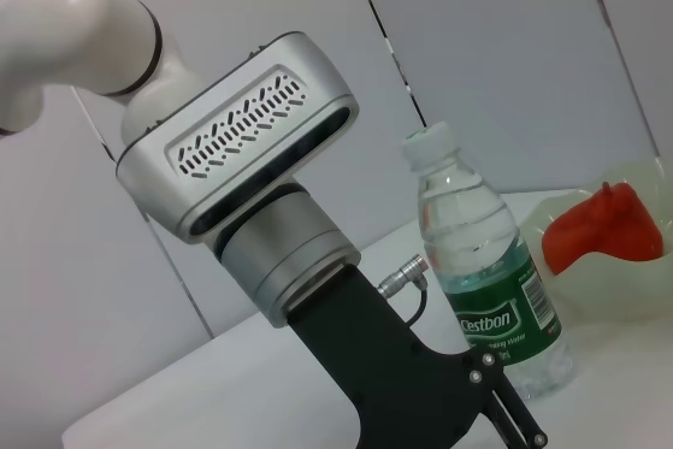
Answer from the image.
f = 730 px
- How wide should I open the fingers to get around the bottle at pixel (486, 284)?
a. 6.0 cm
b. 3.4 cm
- a.
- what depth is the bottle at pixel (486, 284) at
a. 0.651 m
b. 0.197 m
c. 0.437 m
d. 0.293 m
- c.
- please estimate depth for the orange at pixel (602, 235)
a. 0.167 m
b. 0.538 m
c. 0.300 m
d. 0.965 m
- b.
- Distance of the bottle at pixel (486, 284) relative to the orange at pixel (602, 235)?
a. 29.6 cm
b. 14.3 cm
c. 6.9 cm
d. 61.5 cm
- b.
